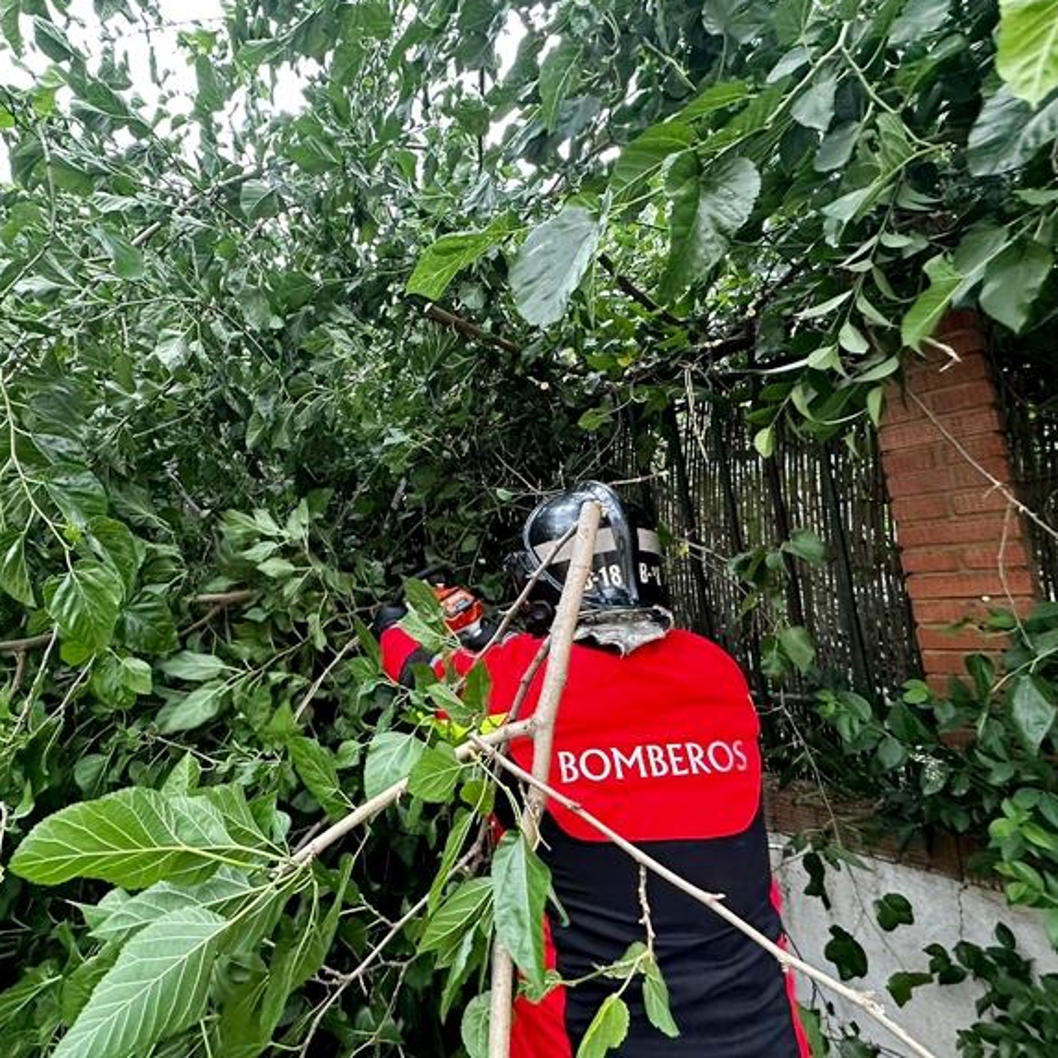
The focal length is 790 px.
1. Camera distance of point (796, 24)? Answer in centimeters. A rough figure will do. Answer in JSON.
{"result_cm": 92}
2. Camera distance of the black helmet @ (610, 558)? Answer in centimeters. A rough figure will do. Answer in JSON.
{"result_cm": 139}
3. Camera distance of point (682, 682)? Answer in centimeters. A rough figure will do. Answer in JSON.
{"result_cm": 131}
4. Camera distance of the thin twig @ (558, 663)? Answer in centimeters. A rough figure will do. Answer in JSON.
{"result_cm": 83}
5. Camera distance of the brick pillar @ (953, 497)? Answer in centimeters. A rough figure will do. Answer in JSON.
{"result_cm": 162}
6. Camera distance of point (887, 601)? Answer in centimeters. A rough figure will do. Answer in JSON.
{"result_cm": 180}
